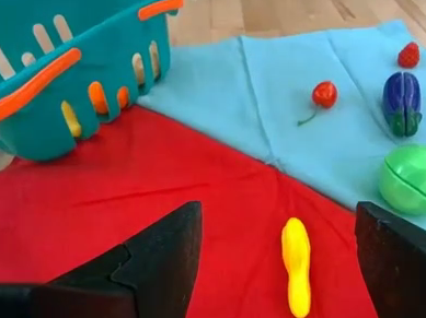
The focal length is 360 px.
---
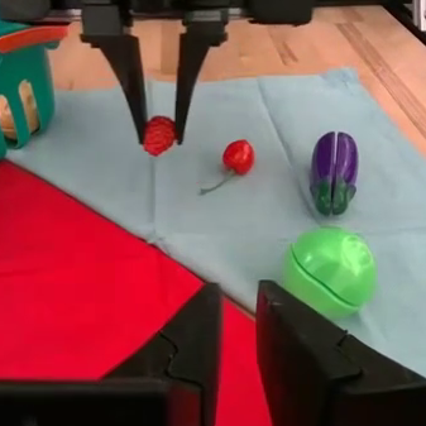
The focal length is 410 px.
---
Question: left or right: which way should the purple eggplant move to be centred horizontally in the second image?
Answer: left

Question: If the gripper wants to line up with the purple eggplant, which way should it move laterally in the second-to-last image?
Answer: right

